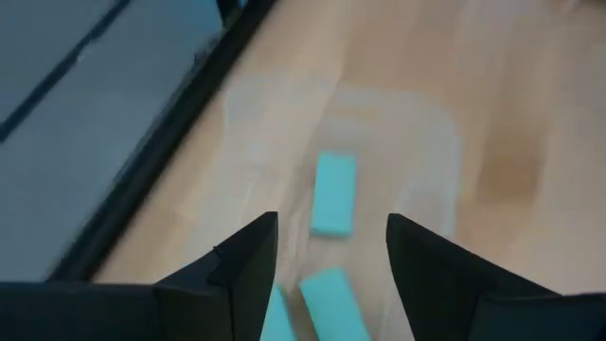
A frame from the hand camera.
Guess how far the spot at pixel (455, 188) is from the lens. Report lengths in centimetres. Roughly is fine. 24 centimetres
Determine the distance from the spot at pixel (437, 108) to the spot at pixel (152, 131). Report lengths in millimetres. 246 millimetres
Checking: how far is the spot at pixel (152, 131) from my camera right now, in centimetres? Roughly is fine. 25 centimetres
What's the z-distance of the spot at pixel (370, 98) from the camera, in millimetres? 278 millimetres
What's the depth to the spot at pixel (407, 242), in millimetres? 86 millimetres
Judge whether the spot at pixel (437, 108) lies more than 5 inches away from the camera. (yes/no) yes
